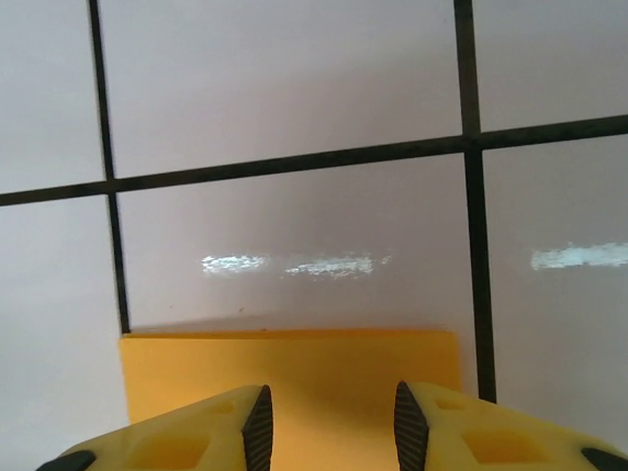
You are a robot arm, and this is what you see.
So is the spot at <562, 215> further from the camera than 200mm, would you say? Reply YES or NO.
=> NO.
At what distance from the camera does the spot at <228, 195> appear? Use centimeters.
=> About 12cm.
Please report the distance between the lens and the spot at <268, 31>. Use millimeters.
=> About 110mm.
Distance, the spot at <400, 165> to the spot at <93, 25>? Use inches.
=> About 4in.
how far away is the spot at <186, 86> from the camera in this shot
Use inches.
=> About 5in.
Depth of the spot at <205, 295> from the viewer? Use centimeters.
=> About 12cm.
